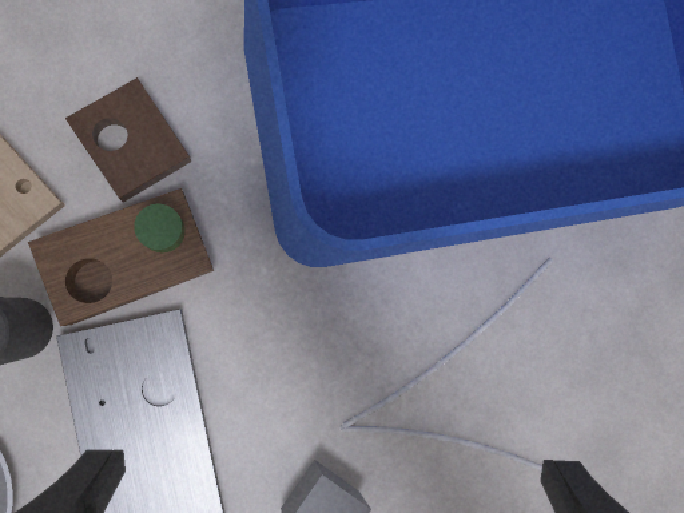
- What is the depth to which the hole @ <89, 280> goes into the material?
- approx. 2.4 centimetres
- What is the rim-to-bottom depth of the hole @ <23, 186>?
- approx. 1.0 centimetres
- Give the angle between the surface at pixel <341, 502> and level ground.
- approx. 0°
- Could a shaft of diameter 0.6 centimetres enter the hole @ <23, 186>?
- yep
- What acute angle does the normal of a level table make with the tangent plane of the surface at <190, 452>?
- approx. 90°
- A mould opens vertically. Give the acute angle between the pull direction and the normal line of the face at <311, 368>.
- approx. 0°
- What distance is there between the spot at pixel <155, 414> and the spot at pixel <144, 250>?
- approx. 11.4 centimetres
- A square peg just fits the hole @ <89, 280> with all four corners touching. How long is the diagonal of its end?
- approx. 3.0 centimetres
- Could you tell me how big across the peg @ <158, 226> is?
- approx. 3.0 centimetres
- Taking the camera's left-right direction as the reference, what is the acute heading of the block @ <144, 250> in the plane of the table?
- approx. 22°
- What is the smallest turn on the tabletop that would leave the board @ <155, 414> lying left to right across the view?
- approx. 77°
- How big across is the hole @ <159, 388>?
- approx. 2.4 centimetres
